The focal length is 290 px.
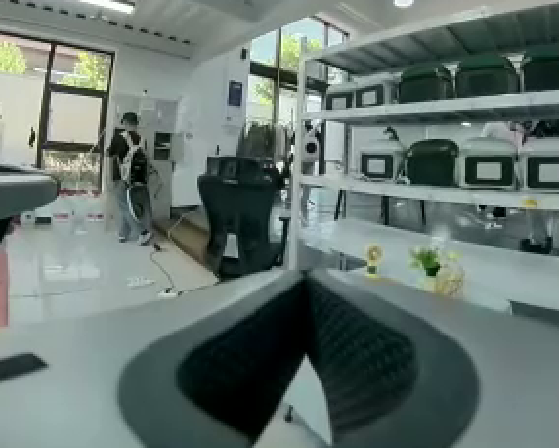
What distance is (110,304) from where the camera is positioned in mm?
2189

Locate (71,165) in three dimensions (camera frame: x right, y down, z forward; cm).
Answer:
(-294.4, -63.4, 371.3)

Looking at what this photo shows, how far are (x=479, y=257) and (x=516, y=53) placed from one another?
126.9 centimetres

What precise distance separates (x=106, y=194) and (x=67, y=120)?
47.66 inches

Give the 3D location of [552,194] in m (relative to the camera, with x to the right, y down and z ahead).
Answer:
(1.119, -0.033, 0.956)

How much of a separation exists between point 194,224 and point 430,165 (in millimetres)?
2877

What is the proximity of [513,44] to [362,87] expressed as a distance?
3.164 feet

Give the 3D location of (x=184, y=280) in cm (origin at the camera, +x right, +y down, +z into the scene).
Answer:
(-83.1, 52.3, 268.8)

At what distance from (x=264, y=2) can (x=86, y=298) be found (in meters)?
3.31

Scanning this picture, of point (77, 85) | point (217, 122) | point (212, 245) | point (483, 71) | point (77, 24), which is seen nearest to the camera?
point (483, 71)

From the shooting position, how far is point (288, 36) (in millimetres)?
5319

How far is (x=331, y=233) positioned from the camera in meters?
1.98

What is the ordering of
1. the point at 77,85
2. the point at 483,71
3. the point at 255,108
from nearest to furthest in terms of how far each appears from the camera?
the point at 483,71 → the point at 77,85 → the point at 255,108

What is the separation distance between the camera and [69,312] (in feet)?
6.53

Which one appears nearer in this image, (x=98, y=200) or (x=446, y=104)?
(x=446, y=104)

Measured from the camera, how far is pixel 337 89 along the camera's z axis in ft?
5.93

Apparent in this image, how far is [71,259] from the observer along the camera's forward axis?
9.106 ft

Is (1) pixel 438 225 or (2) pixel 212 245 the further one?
(1) pixel 438 225

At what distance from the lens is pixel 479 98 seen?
3.296ft

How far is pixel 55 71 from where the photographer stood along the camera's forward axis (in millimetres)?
3206

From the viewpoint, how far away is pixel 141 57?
145.67 inches

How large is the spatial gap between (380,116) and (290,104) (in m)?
4.72

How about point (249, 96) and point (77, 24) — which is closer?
point (77, 24)
